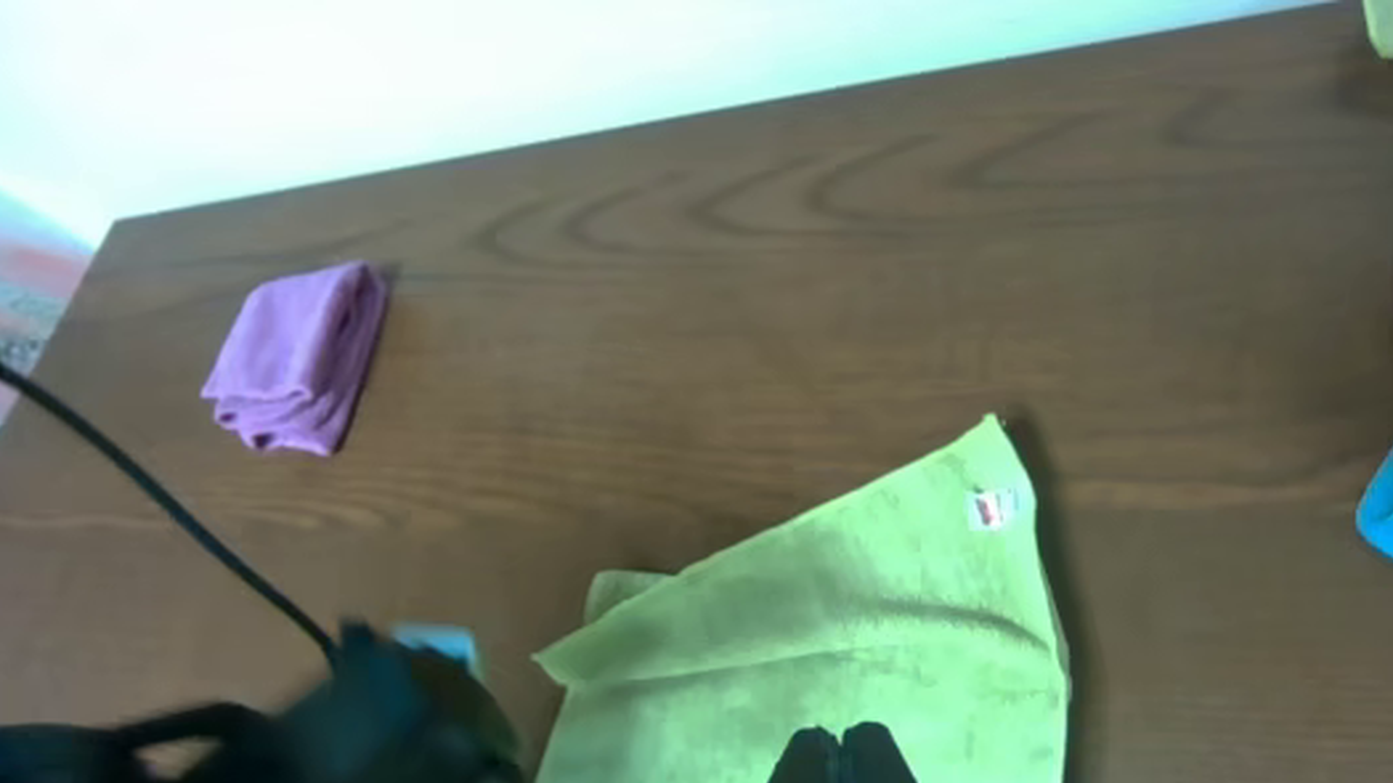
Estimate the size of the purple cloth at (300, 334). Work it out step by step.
Actual size ≈ 14.7 cm
Edges: (260, 450), (322, 272)
Size in pixels = √((322 - 260)² + (450 - 272)²) = 188 px
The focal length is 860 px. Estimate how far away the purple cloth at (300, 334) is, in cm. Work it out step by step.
Depth = focal length · actual size / size in pixels = 860 · 14.7 / 188 = 67.2 cm
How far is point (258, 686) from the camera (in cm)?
58.3
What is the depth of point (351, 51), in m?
0.71
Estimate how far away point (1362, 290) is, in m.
0.46
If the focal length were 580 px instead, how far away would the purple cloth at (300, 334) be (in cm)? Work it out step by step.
Depth = focal length · actual size / size in pixels = 580 · 14.7 / 188 = 45.4 cm
